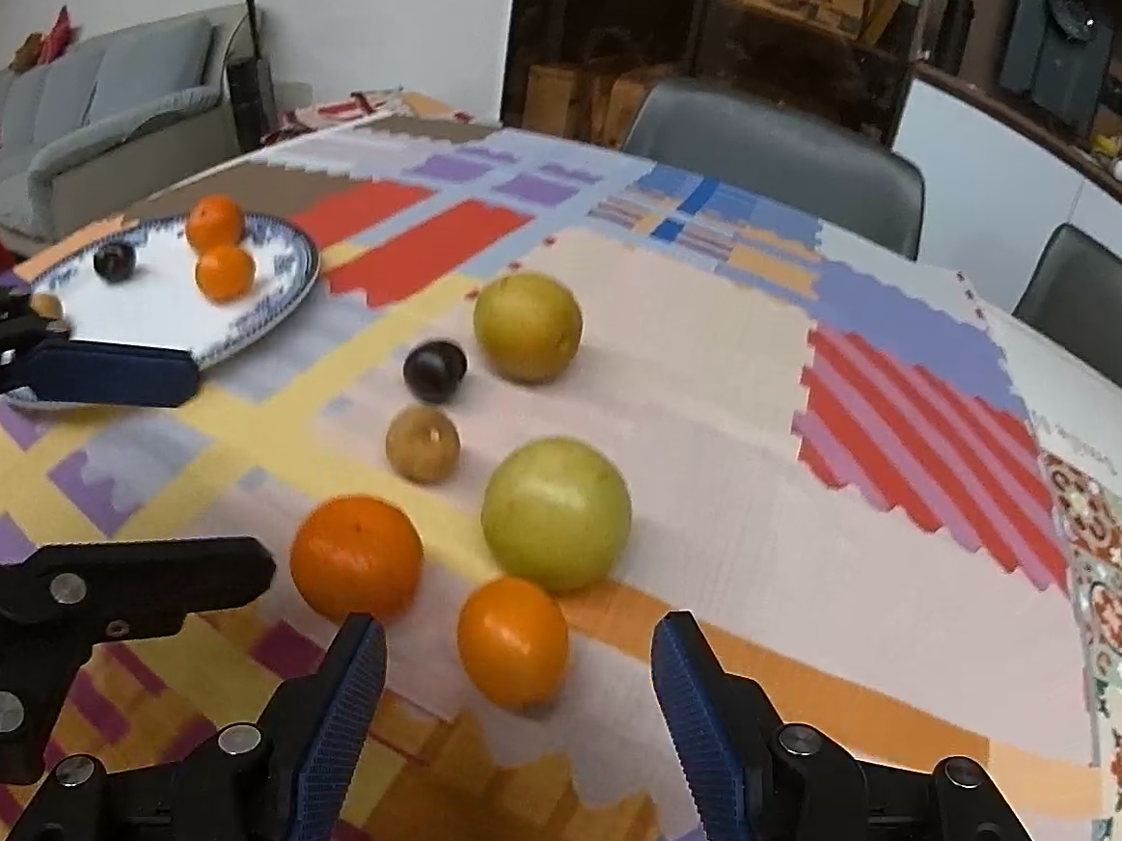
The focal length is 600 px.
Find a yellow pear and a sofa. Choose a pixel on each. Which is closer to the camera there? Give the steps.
Yellow pear: at (528, 327), depth: about 24.4 cm
Sofa: at (123, 120), depth: about 130.9 cm
Depths: 24.4 < 130.9
Closer: yellow pear
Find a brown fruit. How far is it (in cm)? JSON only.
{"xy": [422, 445], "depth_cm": 20.8}
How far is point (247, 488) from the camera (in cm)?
21.0
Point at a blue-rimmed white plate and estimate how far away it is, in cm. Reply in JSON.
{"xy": [287, 293], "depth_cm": 28.8}
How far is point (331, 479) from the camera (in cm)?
21.8
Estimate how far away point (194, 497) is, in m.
0.203
